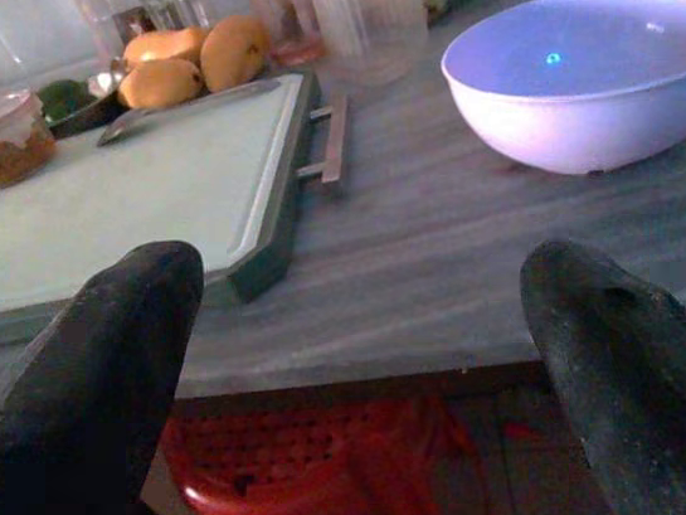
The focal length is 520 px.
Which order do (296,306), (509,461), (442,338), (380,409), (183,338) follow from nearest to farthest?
(183,338) → (442,338) → (296,306) → (380,409) → (509,461)

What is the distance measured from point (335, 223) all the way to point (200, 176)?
11.2cm

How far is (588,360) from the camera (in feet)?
0.249

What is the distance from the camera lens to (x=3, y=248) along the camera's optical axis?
0.344 meters

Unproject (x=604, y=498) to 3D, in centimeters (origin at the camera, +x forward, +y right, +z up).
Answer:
(7.3, 3.7, -3.4)

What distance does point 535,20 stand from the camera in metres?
0.290

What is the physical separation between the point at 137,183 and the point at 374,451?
0.303 meters

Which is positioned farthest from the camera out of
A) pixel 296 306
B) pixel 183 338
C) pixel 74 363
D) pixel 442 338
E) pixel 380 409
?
pixel 380 409

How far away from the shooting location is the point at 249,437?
504 mm

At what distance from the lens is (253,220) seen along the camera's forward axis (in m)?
0.273

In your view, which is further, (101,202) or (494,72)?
(101,202)

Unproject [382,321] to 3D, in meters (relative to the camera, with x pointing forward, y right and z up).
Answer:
(0.222, 0.017, -0.028)

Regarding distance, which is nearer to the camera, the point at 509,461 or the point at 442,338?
the point at 442,338

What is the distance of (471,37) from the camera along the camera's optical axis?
284 millimetres

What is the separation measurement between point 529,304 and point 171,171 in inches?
12.38

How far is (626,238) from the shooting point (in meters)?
0.216

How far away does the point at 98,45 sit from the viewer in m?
0.702

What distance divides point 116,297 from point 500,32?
0.284 m

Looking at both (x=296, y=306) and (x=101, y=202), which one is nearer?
(x=296, y=306)

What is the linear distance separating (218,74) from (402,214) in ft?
0.942

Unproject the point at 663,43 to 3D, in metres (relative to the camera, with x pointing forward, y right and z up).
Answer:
(0.259, 0.163, 0.109)

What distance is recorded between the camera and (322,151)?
33.9 cm

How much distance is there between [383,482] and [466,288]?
31.5cm
